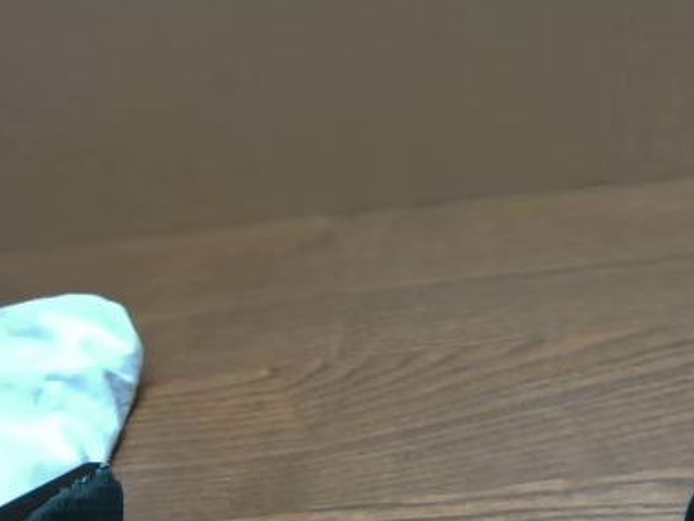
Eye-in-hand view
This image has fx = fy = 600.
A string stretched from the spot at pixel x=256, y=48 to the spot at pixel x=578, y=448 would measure forty-three centimetres.
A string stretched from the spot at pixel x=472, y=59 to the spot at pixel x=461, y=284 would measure twenty-two centimetres.
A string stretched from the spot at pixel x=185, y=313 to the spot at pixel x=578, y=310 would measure thirty centimetres.
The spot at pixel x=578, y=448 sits thirty centimetres from the camera.
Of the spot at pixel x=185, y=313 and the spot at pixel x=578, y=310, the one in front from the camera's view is the spot at pixel x=578, y=310.
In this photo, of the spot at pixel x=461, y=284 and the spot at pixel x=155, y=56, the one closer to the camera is the spot at pixel x=461, y=284.
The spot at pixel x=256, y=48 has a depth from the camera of fifty-five centimetres.
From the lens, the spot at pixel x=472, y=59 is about fifty-four centimetres away.
